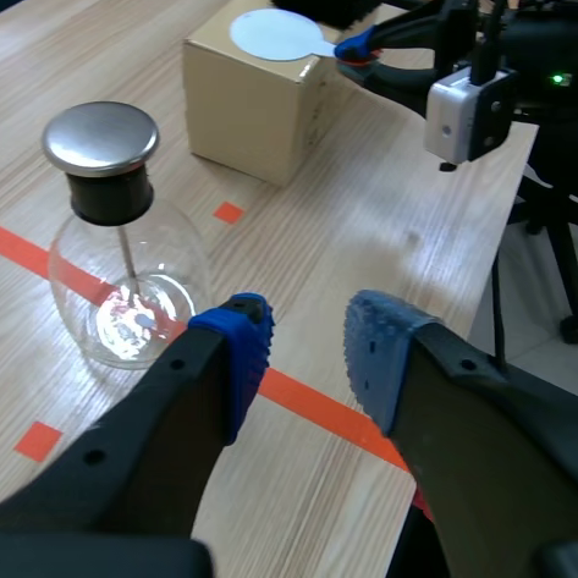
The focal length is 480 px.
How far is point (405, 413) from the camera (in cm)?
11.9
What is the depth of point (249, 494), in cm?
27.5
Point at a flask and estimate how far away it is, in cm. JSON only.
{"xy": [126, 303], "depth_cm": 26.1}
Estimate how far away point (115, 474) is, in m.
0.072
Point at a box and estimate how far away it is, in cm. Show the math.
Pixel: (243, 102)
Edge pixels: (183, 54), (321, 107)
Span in pixels = sqrt((321 - 183)^2 + (107 - 54)^2) = 148 px
True span: about 11.6 cm
Distance = focal length * true span / span in pixels = 480 * 11.6 / 148 = 37.6 cm
